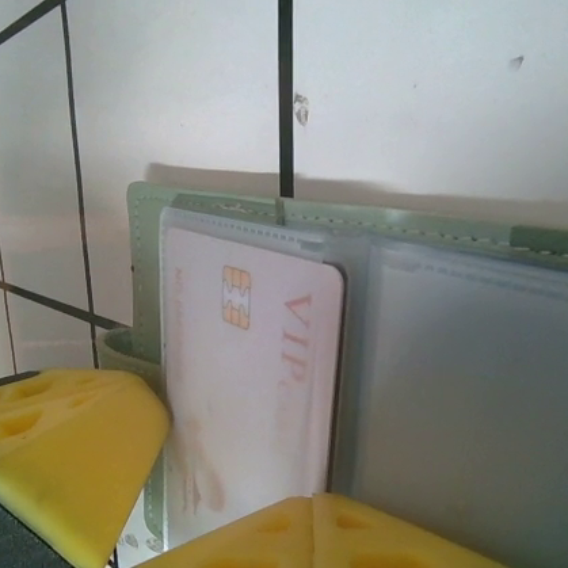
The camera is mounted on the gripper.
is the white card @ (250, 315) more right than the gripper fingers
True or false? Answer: false
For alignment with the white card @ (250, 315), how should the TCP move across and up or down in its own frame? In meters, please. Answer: 0.01 meters to the left, 0.03 meters up
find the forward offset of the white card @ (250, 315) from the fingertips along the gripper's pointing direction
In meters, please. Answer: about 0.02 meters
